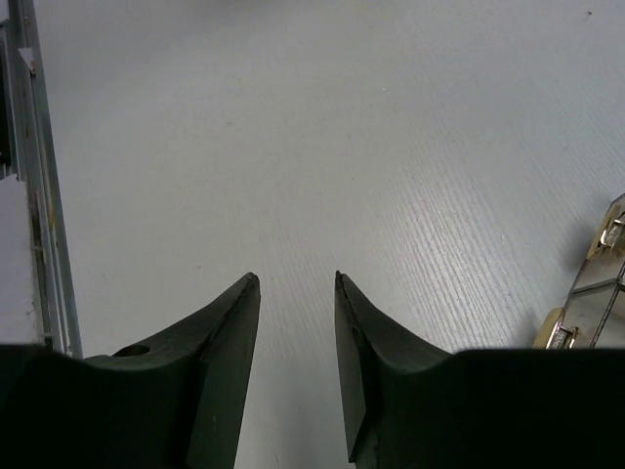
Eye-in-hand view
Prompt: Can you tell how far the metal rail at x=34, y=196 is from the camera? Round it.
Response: The depth is 16 in.

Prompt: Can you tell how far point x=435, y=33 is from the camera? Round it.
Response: The depth is 14 in.

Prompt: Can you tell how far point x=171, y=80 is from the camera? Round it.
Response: The depth is 16 in.

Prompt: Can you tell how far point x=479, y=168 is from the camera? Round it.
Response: The depth is 12 in.

